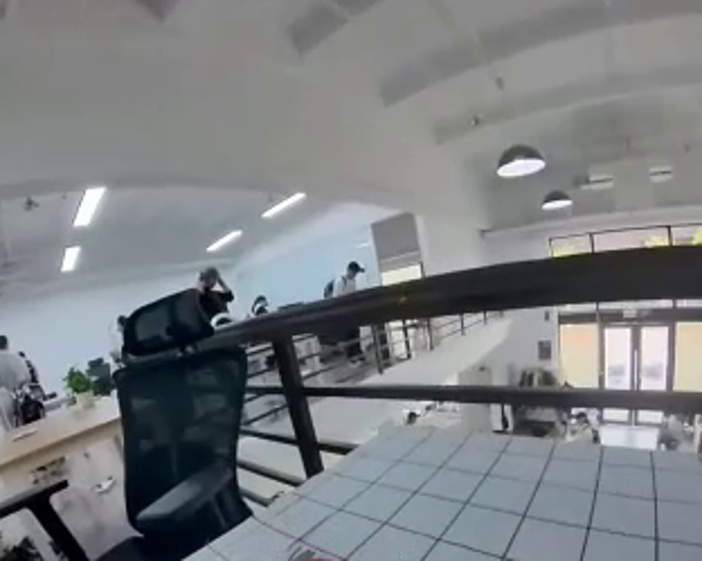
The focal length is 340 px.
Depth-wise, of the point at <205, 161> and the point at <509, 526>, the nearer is the point at <509, 526>.
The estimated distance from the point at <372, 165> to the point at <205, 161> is 2.20 meters.
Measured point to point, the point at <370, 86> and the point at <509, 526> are 4.77 meters apart.
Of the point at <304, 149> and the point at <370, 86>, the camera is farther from the point at <370, 86>.
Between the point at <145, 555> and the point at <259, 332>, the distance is 0.73 meters.
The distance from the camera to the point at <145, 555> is 0.63 meters.
